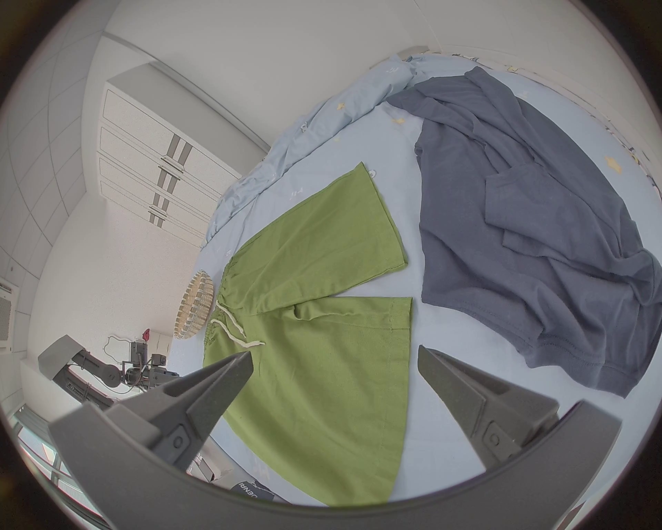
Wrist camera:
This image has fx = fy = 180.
Input: In this picture, how far from the camera is the spot at (394, 151)? Round it.
Output: 30 cm
Input: Estimate the real-world distance between the spot at (394, 151) and the spot at (464, 143). Round it.
Output: 14 cm
Input: The spot at (464, 143) further away than the spot at (189, 221)?
Output: No
Input: Which of the spot at (267, 322) and the spot at (202, 141) is at the front, depth-wise?
Output: The spot at (267, 322)
Input: I'd like to know which is nearer the camera: the spot at (450, 287) or the spot at (232, 174).
Output: The spot at (450, 287)
Input: Based on this photo, what's the distance between the spot at (202, 141) and the spot at (189, 221)? Round it.
Output: 103 cm
Input: What's the distance between the spot at (232, 174) and the spot at (267, 322)? Round it.
Output: 144 cm
